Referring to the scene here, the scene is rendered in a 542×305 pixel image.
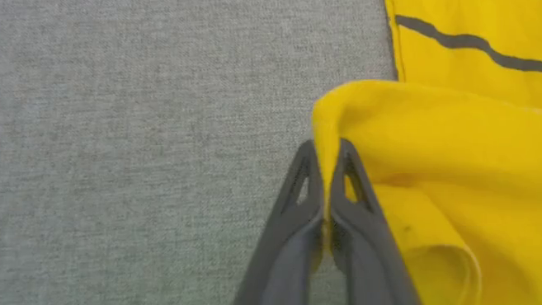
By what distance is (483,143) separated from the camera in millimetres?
106

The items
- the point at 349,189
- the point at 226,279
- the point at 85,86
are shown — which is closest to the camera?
the point at 349,189

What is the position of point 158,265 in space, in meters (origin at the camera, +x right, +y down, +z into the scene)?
(-0.035, 0.035, 0.133)

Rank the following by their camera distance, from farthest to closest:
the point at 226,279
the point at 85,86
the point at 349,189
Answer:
1. the point at 85,86
2. the point at 226,279
3. the point at 349,189

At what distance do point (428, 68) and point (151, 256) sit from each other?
120mm

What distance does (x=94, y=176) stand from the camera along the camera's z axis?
5.62 inches

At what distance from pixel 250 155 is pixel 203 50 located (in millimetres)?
48

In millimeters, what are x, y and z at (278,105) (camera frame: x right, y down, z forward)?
(3, -18, 150)

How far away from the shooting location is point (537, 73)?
148 mm

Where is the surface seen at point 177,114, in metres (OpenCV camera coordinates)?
(-0.034, -0.014, 0.150)

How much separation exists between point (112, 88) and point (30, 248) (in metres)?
0.060

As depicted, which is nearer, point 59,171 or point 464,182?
point 464,182

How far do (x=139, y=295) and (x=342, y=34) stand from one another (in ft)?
0.394

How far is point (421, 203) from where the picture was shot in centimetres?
11.1

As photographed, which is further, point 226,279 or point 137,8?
point 137,8

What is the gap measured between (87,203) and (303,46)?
0.315 ft

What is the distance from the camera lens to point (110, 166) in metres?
0.144

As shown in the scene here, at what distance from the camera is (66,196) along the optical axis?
141mm

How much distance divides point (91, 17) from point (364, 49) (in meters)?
0.112

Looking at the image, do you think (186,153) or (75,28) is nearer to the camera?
(186,153)

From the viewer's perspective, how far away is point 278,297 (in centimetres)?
6.6

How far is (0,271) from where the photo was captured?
5.23 inches

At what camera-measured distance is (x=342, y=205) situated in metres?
0.079
